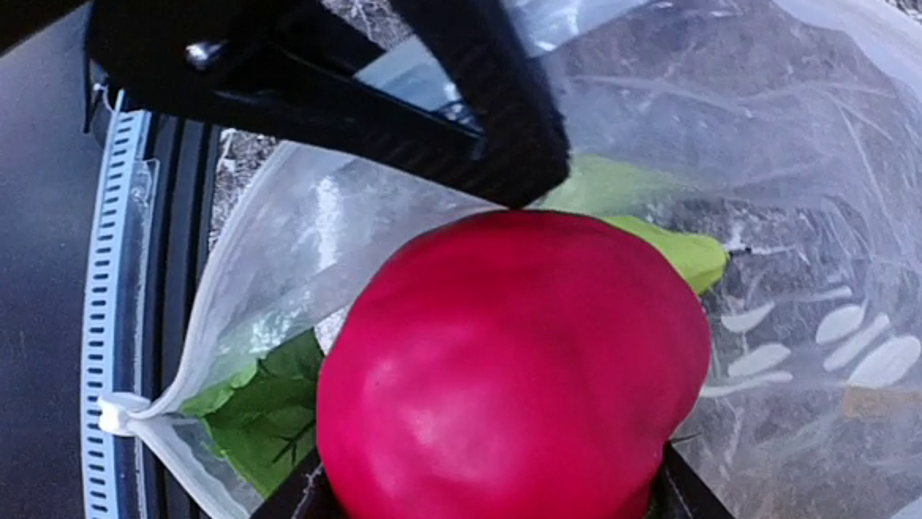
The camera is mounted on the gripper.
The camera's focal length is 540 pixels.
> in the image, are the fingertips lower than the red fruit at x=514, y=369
yes
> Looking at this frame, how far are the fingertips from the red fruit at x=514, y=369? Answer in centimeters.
3.8 cm
